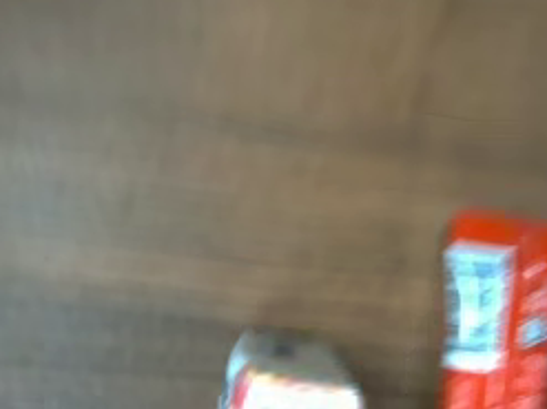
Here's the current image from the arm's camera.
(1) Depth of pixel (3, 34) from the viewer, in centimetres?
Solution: 19.9 centimetres.
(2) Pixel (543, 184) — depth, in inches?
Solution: 7.8 inches.
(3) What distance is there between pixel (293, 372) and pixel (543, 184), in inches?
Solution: 3.8 inches.
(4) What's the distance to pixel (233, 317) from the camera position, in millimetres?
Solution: 198 millimetres.
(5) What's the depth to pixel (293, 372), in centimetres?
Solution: 15.3 centimetres.
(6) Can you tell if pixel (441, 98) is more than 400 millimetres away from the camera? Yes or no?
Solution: No.
